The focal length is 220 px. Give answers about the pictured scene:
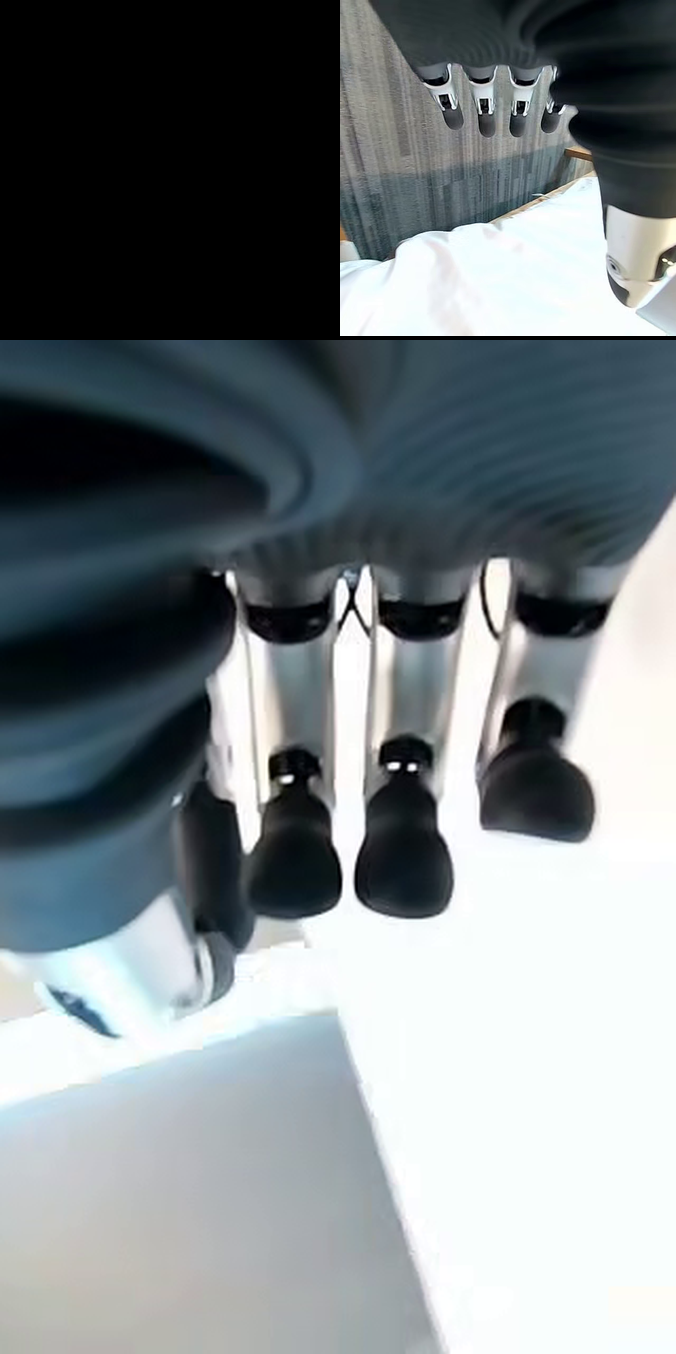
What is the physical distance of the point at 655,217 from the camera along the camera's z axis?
2.72 inches

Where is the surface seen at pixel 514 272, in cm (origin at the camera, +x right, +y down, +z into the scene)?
(1.0, 17.2, 35.0)

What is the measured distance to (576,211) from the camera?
1.776ft

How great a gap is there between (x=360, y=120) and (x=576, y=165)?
110.5 cm

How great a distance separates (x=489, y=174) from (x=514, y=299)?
59.9 centimetres

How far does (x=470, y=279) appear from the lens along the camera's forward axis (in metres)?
0.323

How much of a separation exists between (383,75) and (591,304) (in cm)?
65.0

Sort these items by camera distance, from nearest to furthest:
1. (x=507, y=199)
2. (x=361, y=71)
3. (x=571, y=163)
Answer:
(x=361, y=71) → (x=507, y=199) → (x=571, y=163)

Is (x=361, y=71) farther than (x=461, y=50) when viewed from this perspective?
Yes

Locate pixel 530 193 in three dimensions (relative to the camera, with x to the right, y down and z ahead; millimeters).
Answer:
(113, 130, 1098)

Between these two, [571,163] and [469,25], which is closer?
[469,25]

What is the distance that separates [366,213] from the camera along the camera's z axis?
2.016 feet

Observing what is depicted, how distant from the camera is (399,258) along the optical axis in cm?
33.3

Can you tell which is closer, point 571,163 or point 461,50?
point 461,50

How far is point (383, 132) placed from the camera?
0.587 meters

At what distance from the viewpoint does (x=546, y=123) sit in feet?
0.548

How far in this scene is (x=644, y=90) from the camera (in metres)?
0.050

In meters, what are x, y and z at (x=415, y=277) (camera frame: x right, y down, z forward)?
(-0.131, 0.156, 0.310)

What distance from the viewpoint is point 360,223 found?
24.02 inches

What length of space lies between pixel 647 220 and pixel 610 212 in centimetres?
1.3

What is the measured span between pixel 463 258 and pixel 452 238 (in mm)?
50

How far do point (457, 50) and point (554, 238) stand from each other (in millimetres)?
424

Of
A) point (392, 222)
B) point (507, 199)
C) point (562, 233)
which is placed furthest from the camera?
point (507, 199)
